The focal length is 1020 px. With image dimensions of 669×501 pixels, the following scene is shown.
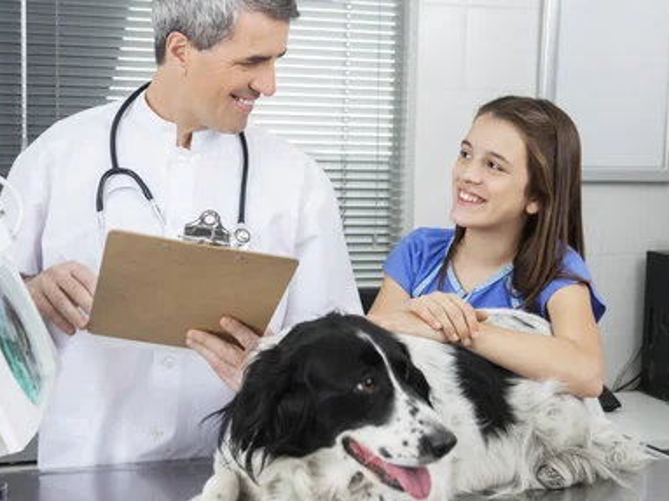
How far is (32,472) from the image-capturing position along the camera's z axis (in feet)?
5.18

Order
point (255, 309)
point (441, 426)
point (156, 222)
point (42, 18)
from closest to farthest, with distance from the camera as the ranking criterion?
point (441, 426) < point (255, 309) < point (156, 222) < point (42, 18)

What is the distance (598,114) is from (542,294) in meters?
1.75

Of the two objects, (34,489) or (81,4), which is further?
(81,4)

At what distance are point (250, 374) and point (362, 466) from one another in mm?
194

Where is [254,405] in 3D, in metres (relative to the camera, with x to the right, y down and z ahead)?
(-0.10, 0.20, 1.29)

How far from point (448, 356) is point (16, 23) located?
198cm

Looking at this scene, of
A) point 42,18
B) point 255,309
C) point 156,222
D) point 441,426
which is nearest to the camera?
point 441,426

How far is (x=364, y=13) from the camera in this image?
324 cm

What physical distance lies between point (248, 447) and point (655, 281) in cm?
229

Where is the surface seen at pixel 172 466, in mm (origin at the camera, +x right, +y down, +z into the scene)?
(-260, 347, 1627)

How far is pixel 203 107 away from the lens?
173 centimetres

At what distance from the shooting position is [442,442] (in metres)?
1.21

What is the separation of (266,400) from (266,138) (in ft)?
2.44

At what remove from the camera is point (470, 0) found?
124 inches

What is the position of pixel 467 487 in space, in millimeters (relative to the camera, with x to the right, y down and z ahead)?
(186, 332, 1430)

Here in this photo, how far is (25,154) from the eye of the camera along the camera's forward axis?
72.0 inches

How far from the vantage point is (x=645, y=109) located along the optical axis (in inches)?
132

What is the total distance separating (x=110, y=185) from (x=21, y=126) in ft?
4.29

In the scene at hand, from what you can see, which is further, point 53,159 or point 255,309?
point 53,159

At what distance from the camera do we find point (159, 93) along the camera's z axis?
71.9 inches

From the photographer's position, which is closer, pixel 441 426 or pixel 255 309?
pixel 441 426

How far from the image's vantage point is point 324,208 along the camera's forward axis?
1.86 meters
